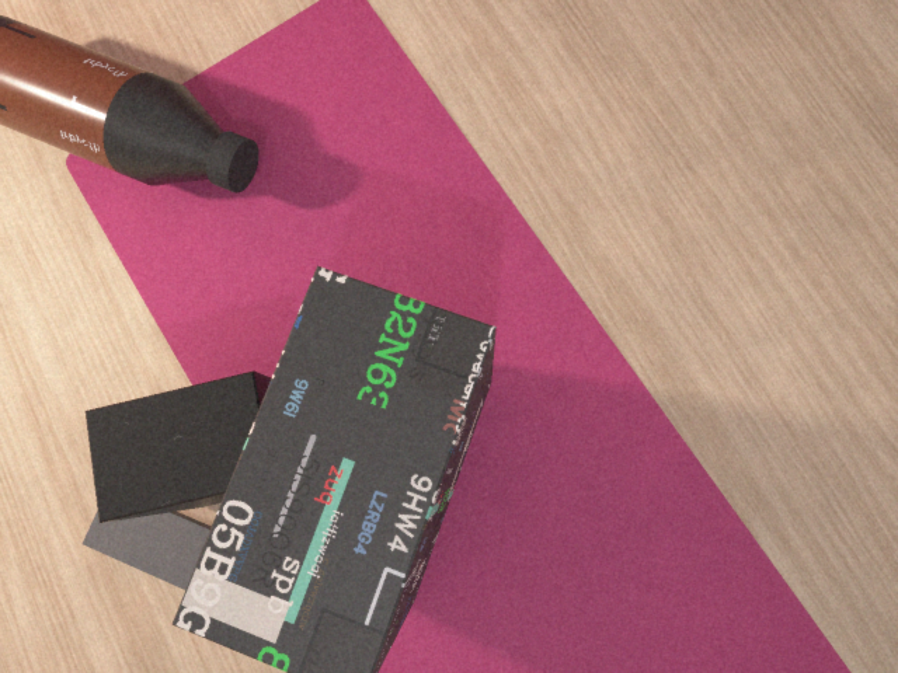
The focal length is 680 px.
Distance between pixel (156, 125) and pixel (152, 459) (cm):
17.9
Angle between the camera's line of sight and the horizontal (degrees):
79
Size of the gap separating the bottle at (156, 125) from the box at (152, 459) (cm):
11.4
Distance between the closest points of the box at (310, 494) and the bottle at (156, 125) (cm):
11.3
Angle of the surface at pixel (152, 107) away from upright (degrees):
63
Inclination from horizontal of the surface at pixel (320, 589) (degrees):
0
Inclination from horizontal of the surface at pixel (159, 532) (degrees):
0
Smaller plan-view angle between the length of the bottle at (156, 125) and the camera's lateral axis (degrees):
23
